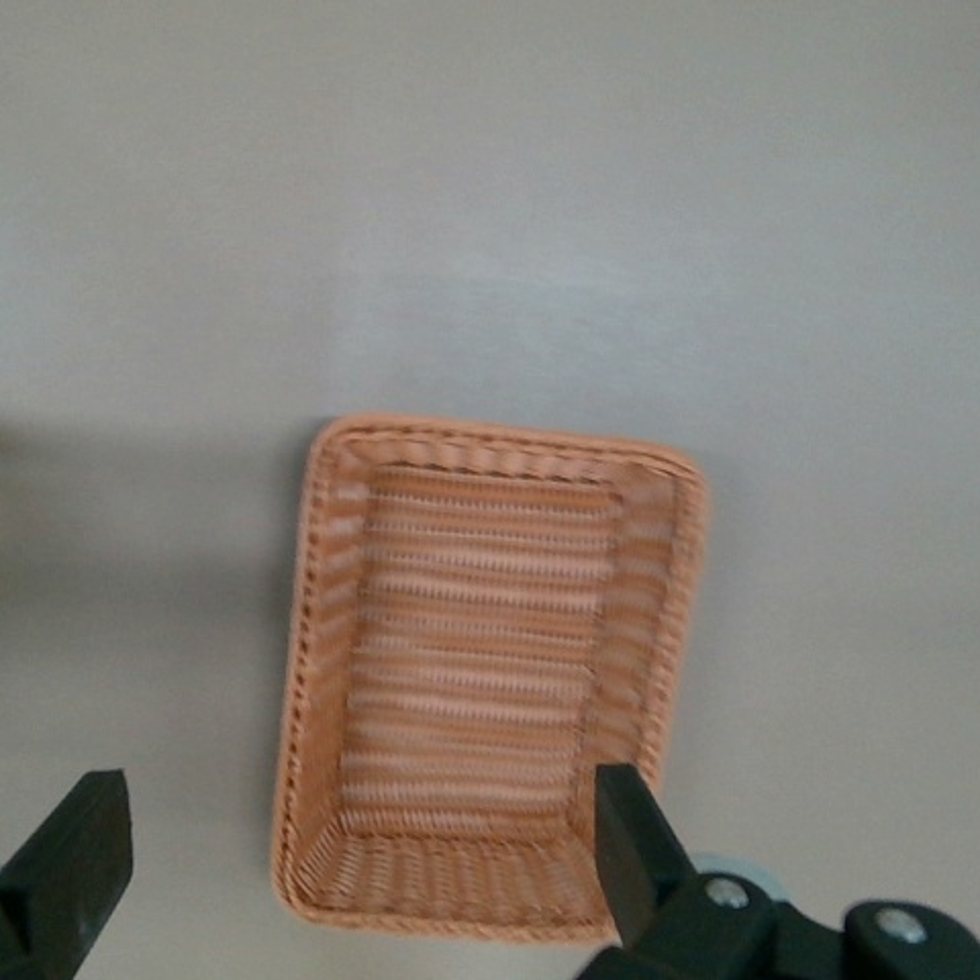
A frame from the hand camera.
**Teleop check — nudging the hand 300 millimeters forward, would it still be short of the wicker basket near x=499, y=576? Answer in JSON.**
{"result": true}

**For alignment with the wicker basket, what lateral step should the arm take (mm)? Answer in JSON. Count right as positive.**
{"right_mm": 72}

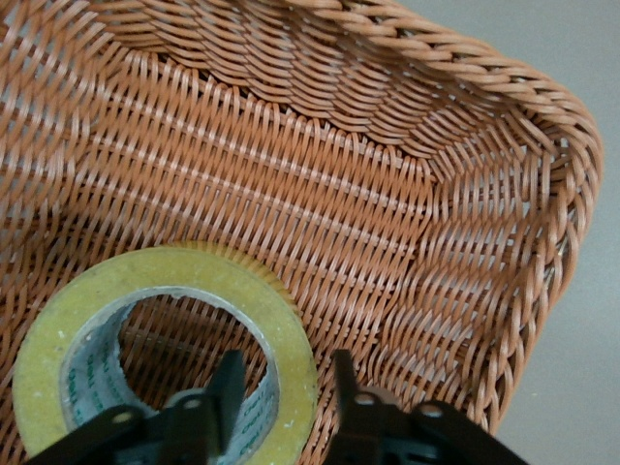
**Teleop check — nudging the hand 87 millimeters forward, would it still be short of the wicker basket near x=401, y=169? Answer in JSON.**
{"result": false}

**For alignment with the wicker basket, what lateral step should the arm take (mm)? Answer in JSON. Positive means right.**
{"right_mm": 57}

